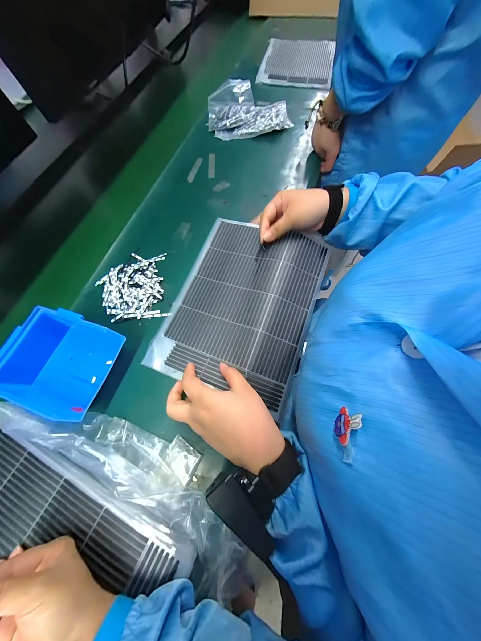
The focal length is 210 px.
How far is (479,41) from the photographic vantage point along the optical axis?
12.84 inches

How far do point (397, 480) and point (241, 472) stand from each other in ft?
0.464

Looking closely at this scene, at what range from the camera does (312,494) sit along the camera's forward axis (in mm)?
187

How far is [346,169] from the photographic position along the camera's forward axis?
545 mm

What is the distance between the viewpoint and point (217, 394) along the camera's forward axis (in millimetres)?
245

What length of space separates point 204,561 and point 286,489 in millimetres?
137

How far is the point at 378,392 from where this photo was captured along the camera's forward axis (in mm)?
167

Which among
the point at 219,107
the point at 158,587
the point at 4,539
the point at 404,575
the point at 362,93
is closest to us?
the point at 404,575

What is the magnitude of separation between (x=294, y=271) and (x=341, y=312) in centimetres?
14.0

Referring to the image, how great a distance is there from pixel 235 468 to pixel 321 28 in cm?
179.3

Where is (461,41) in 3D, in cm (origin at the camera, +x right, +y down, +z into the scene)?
(34.5, -43.5, 32.4)

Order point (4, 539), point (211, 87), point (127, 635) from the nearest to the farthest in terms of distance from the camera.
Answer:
point (127, 635) → point (4, 539) → point (211, 87)

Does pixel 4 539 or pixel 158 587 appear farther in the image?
pixel 4 539

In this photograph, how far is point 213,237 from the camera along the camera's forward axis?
0.406 m

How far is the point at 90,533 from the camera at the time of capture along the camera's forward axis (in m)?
0.230

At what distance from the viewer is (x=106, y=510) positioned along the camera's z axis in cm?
23.9

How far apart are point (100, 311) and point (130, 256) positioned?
0.124 metres

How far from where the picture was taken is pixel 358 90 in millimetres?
354

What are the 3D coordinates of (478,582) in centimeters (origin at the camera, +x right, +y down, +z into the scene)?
(11.0, 12.1, 9.6)

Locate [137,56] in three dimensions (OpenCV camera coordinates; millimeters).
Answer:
(-327, -842, 662)

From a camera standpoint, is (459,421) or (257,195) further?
(257,195)

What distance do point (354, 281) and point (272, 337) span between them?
0.134 metres
